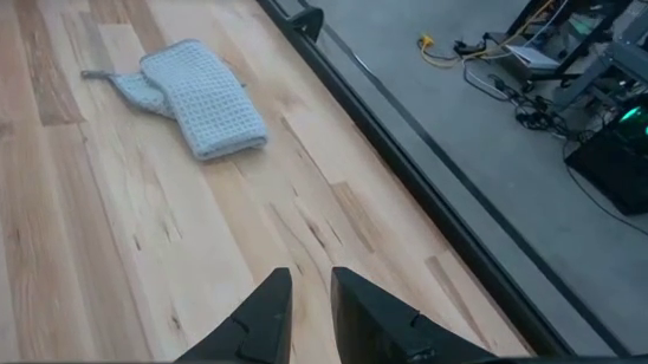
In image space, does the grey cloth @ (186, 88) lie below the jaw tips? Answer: no
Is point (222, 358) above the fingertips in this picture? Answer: no
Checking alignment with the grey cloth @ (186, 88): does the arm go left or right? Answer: left
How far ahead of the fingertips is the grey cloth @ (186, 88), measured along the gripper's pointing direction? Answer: 13.4 inches
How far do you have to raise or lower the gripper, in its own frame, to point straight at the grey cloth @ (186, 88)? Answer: up 1.5 inches
